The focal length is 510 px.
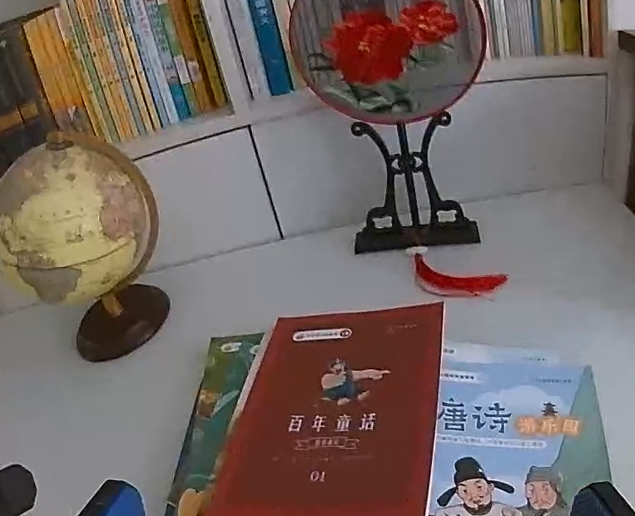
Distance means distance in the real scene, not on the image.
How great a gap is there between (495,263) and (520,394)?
0.698ft

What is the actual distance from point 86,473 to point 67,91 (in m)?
0.49

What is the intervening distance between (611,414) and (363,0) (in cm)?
46.0

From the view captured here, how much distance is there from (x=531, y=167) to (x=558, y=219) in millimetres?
90

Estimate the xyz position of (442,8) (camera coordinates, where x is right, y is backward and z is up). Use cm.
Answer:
(12.1, -47.1, 25.9)

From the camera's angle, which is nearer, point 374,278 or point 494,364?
point 494,364

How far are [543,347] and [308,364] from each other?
224 millimetres

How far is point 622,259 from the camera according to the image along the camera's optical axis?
1.729 ft

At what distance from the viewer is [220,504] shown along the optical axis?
1.119ft

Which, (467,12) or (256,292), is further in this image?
(256,292)

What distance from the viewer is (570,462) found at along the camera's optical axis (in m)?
0.33

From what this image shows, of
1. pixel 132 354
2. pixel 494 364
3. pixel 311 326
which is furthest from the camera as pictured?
pixel 132 354

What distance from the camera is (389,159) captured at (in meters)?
0.58

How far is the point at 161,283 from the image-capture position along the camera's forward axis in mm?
699

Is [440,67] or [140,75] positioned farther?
[140,75]

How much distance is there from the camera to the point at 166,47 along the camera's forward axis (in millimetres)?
609

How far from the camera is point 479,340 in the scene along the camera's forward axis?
0.48 m

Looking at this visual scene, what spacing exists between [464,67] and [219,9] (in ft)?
0.93

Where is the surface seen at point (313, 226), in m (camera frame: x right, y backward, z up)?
(-0.006, -0.712, 0.043)

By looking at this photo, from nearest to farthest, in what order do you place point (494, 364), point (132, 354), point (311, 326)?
1. point (494, 364)
2. point (311, 326)
3. point (132, 354)

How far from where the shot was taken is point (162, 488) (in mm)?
413

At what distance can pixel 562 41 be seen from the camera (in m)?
0.61

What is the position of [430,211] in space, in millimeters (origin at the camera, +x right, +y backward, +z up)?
(140, -629, 59)
